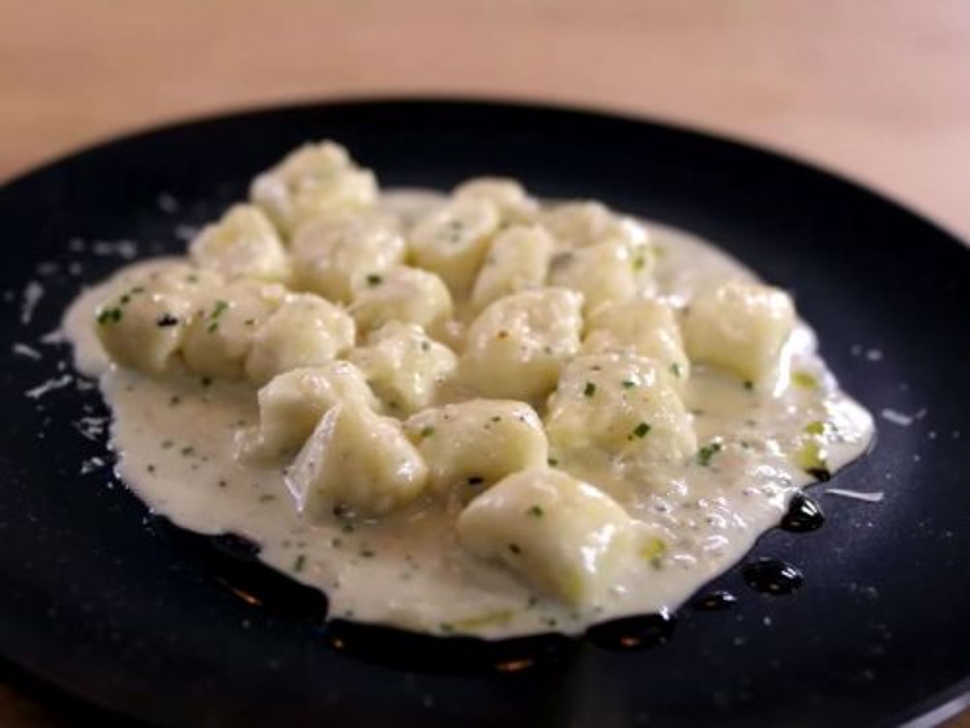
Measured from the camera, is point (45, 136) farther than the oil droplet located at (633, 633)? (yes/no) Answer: Yes.
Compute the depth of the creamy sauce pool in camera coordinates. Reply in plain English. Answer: Roughly 402 mm from the viewpoint.
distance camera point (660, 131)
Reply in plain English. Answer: It's about 552 mm away.
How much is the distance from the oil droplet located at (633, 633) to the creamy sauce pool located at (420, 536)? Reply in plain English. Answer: approx 47 mm
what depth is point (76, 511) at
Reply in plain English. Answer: The camera is 402 mm from point (76, 511).
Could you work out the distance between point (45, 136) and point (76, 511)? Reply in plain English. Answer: They're about 198 mm apart.
